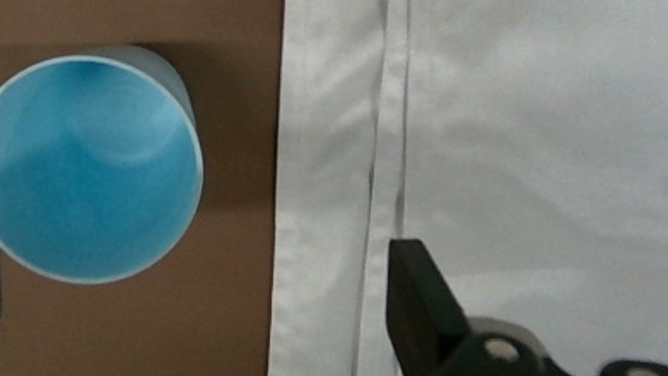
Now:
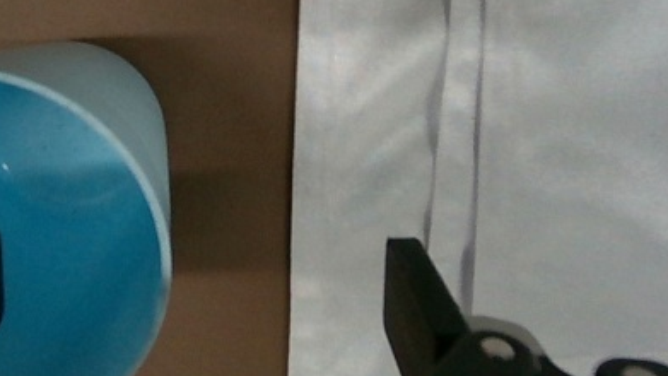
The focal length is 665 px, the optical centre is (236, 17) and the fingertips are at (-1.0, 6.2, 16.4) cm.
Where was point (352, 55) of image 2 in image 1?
[319, 57]
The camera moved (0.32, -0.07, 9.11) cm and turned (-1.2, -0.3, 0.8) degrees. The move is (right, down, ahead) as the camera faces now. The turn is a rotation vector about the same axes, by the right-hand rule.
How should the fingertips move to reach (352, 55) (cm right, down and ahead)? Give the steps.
Same point in image 1: (319, 57)
Lens distortion: small
Without the rotation = (319, 57) rotated by (1.2, 0.3, -0.8) degrees = (323, 42)
Parallax in x = 323 − 352 = -29 px
Pixels from centre = 323 − 236 = 87 px
Depth = (focal length × move right − pixels from centre × move ahead) ÷ parallax = (665 × 0.32 − 87 × 9.11) ÷ (-29) = (212.8 − 792.57) ÷ (-29) = -579.77 ÷ (-29) = 20.0 cm
Right of the camera = (x − centre x) × depth ÷ focal length = (352 − 236) × 20.0 ÷ 665 = 3.5 cm
Down from the camera = (y − centre y) × depth ÷ focal length = (55 − 17) × 20.0 ÷ 665 = 1.1 cm
From the fingertips = (right, down, depth) − fingertips = (3.5, 1.1, 20.0) − (-1.0, 6.2, 16.4) = (4.5, -5.1, 3.6) cm
If I closed now, would that point be between the fingertips? no
